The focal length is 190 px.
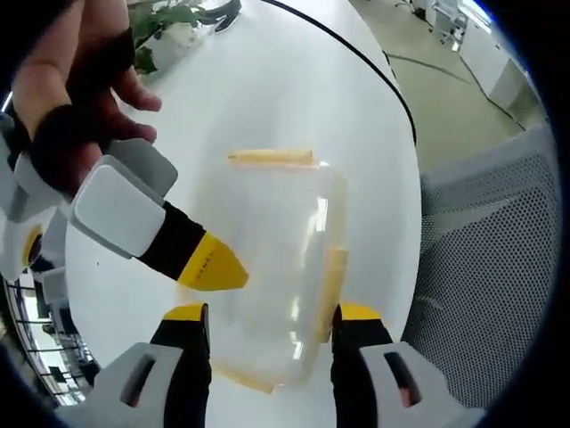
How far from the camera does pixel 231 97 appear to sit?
252 millimetres

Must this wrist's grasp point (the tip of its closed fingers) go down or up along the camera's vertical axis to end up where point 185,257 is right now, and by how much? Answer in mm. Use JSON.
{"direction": "up", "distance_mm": 35}

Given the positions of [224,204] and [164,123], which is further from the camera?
[164,123]

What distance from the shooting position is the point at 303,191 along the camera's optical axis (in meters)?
0.20

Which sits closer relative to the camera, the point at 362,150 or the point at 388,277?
the point at 388,277

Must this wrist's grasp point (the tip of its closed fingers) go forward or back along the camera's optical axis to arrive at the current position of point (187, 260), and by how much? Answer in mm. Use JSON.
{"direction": "back", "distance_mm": 61}

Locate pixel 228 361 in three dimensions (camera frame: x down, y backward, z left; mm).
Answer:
(187, -184, 66)

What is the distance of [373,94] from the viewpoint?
0.19 m

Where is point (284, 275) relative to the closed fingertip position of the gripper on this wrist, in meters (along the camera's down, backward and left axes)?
(0.009, -0.062, -0.007)

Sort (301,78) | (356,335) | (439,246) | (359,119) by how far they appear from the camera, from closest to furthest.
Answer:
(356,335), (439,246), (359,119), (301,78)

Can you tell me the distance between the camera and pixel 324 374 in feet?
0.51

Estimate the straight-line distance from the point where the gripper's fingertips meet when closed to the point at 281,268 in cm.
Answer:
6.5

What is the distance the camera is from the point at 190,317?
0.08 meters

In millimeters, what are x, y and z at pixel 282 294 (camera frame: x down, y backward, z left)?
(80, -183, -3)

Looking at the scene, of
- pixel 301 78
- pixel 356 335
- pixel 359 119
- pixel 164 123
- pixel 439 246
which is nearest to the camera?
pixel 356 335

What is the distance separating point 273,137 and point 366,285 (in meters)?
0.20

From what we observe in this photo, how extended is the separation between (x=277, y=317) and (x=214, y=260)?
0.14 m

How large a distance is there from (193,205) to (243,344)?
18.7 centimetres

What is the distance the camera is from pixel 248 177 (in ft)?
0.71

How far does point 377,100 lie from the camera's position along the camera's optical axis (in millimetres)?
190

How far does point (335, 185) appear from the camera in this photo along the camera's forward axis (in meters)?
0.19

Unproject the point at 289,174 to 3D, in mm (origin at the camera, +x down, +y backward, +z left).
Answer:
(-46, -206, -11)

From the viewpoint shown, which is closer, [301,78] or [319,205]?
[319,205]

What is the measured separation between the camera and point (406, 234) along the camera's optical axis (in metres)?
0.16

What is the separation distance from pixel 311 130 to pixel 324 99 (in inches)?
2.19

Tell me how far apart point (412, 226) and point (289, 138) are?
0.561ft

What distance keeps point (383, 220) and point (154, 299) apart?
335 millimetres
